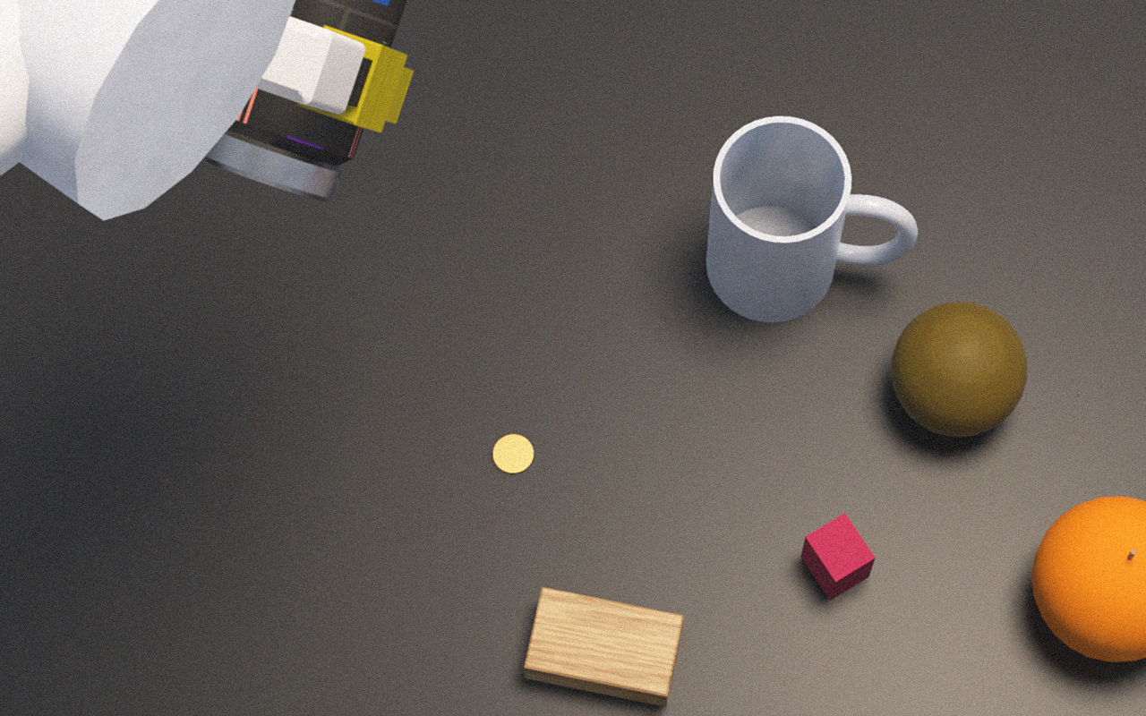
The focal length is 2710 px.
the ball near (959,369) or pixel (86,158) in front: Pixel (86,158)
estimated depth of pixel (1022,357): 1.32 meters
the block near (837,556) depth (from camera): 1.30 meters
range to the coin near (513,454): 1.36 meters
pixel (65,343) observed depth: 1.38 meters
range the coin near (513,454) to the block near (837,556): 0.17 meters
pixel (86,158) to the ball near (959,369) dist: 0.62 meters
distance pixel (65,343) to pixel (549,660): 0.30 meters
